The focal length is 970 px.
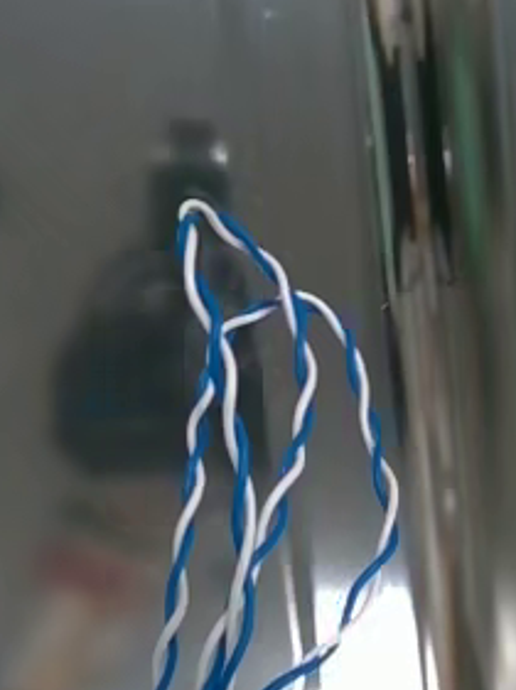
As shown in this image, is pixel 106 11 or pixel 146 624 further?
pixel 146 624

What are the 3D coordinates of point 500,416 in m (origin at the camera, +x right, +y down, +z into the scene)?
(0.047, 0.014, 0.190)

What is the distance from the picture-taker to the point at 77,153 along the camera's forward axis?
19.9 centimetres

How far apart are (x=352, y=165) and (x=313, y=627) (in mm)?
102

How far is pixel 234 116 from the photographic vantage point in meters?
0.200

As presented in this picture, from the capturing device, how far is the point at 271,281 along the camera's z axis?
205 mm

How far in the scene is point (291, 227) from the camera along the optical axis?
204mm

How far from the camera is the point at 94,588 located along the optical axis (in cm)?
21.4

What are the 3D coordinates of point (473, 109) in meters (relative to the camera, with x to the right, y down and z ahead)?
(0.039, -0.043, 0.181)

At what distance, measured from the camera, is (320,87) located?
0.657 feet

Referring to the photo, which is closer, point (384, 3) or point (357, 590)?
point (384, 3)

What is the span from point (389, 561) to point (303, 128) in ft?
0.315

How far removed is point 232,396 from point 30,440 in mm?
45

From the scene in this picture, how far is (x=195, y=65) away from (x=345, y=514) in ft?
0.329

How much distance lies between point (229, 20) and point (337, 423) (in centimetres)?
8.6

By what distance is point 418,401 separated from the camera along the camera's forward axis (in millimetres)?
210

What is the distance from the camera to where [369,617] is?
219 mm

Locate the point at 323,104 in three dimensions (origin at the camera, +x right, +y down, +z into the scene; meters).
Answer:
(0.013, -0.048, 0.201)

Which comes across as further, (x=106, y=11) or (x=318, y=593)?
(x=318, y=593)

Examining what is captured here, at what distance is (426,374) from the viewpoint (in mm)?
208

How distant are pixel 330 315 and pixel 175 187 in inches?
1.65
